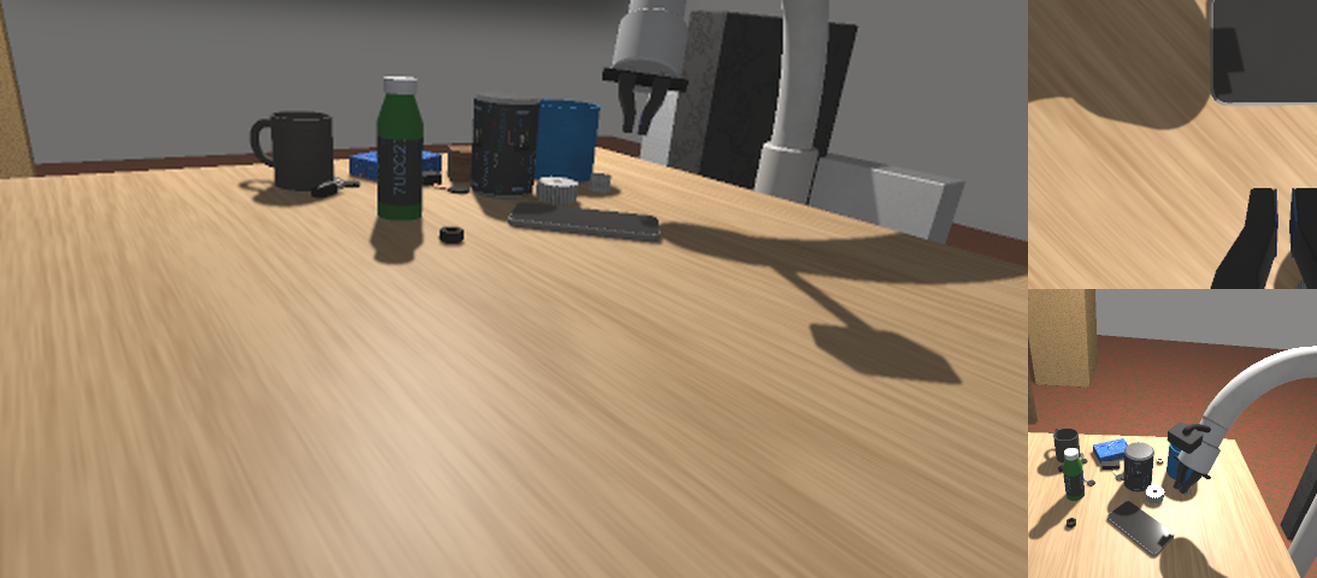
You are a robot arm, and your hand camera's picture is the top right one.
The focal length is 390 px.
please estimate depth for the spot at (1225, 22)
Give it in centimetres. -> 22.9 centimetres.
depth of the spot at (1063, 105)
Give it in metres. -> 0.259 metres.
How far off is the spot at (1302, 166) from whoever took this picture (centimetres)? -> 23.9 centimetres.
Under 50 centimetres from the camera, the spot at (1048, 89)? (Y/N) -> Y.
